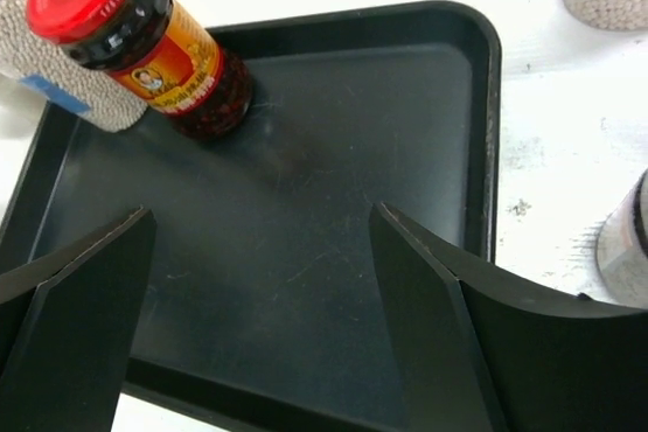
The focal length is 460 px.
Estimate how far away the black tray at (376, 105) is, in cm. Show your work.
Physical size ≈ 22.6 cm
Opposite edges: (207, 378), (305, 17)
Apparent size = √((305 − 207)² + (378 − 17)²) = 374 px
Depth = focal length × physical size / apparent size = 460 × 22.6 / 374 = 27.8 cm
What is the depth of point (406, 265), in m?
0.109
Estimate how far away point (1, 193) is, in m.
0.403
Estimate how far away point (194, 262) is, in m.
0.292
